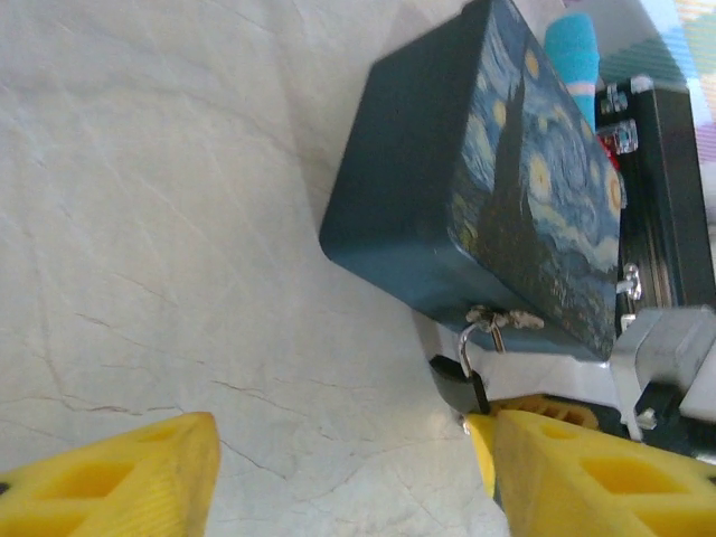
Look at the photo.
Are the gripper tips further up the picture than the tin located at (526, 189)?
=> no
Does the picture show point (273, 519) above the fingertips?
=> no
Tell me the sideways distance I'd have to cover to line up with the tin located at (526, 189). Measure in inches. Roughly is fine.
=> 3 in right
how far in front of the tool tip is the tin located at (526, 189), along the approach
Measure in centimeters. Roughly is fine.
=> 12 cm
